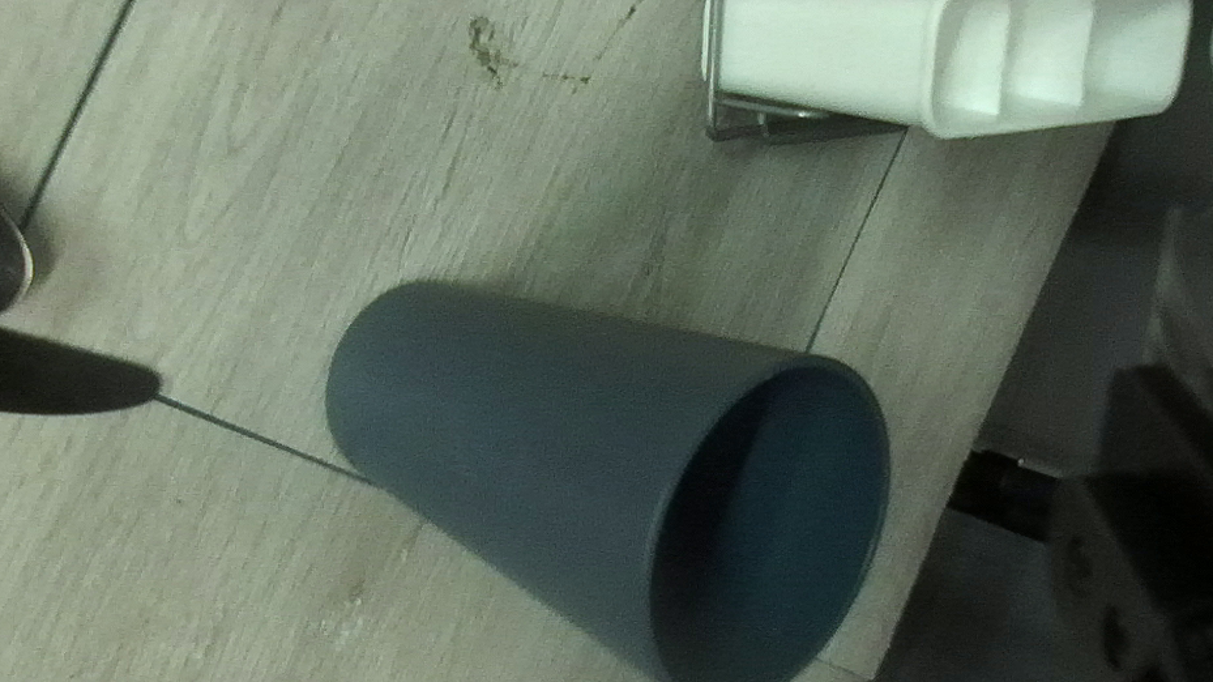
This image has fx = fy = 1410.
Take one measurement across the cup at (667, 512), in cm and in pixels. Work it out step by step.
Real size ~ 15.6 cm
Edge pixels: (338, 445), (870, 554)
Apparent size = sqrt((870 - 338)**2 + (554 - 445)**2) = 543 px
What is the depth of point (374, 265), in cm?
40.9
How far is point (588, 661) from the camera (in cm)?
52.8
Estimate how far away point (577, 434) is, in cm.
31.5
